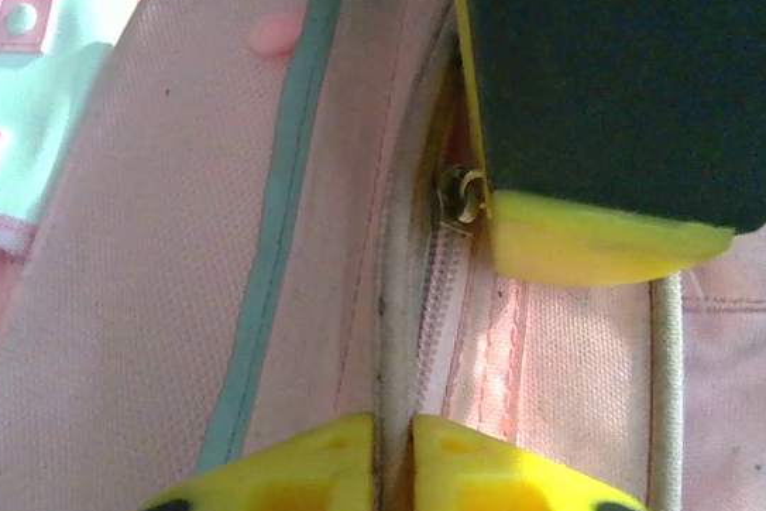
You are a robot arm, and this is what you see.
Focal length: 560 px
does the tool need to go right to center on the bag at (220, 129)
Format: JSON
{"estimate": false}
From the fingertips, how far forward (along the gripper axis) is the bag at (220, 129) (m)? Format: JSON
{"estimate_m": 0.078}
